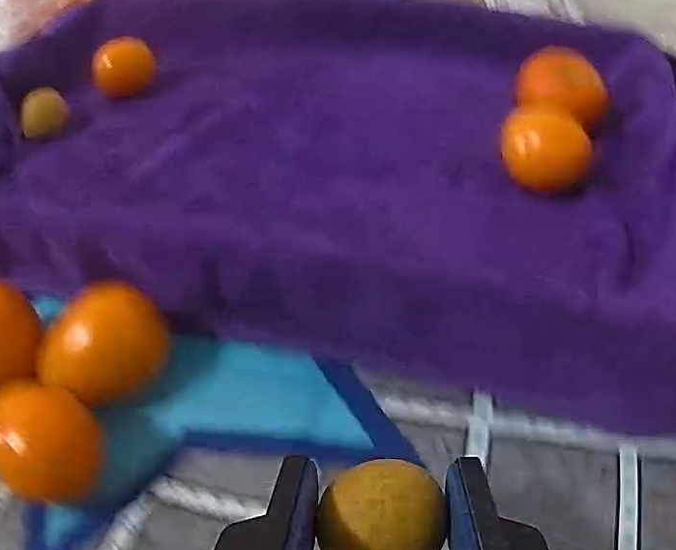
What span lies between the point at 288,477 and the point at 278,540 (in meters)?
0.019

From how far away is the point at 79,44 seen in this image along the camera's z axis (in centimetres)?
31.5

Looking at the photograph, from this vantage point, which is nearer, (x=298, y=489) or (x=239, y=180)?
(x=298, y=489)

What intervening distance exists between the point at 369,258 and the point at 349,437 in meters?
0.048

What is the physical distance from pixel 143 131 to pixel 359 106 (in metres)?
0.101

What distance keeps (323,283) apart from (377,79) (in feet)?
0.547

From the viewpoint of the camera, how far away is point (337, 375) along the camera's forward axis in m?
0.169

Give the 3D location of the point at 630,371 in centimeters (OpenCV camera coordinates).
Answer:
(7.6, 2.4, 14.0)

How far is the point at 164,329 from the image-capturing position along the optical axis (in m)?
0.166

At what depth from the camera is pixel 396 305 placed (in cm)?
15.3

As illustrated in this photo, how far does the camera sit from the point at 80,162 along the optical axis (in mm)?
250

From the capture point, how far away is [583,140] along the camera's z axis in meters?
0.204

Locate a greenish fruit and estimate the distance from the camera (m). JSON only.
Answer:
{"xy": [44, 113], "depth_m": 0.259}

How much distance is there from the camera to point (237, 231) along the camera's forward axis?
0.160 m

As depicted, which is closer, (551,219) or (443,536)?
(443,536)

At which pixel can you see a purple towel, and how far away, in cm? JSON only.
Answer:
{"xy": [322, 187], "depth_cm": 22.5}

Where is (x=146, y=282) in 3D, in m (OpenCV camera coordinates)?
(-0.058, 0.002, 0.173)

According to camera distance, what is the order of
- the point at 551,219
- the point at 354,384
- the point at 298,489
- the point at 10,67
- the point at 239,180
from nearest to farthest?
1. the point at 298,489
2. the point at 354,384
3. the point at 551,219
4. the point at 239,180
5. the point at 10,67

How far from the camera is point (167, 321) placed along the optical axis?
0.590ft

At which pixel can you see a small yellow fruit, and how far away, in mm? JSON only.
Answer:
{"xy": [382, 528], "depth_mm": 97}
